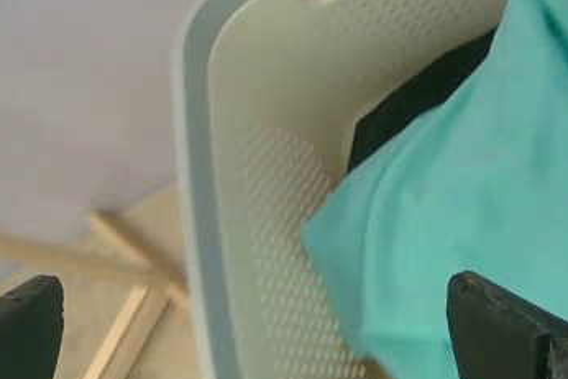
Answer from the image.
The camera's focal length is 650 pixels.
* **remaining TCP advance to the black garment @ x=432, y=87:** 28.2 centimeters
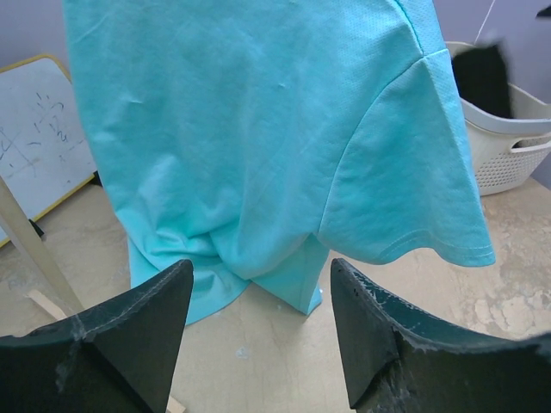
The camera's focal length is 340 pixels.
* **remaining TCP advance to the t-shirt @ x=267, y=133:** 17.3 centimeters
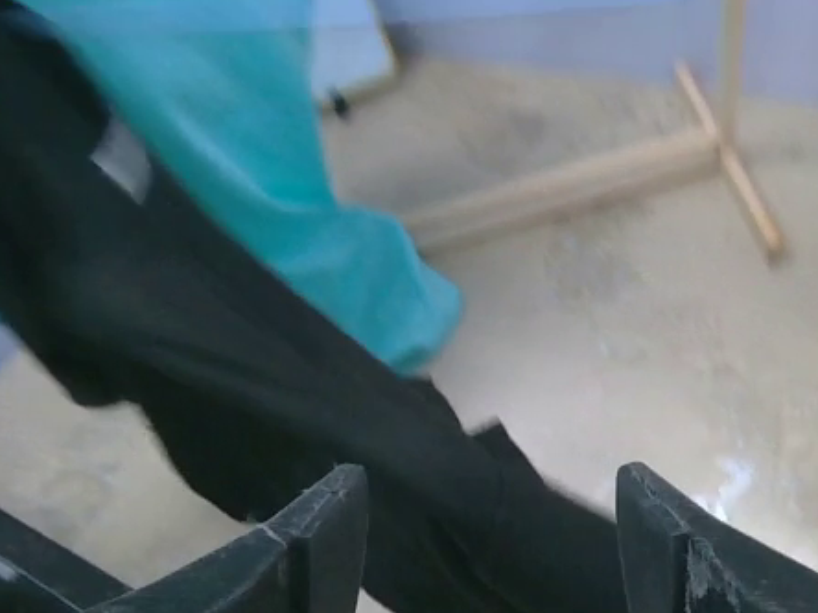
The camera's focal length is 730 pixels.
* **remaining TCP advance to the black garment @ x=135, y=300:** 15.3 centimeters
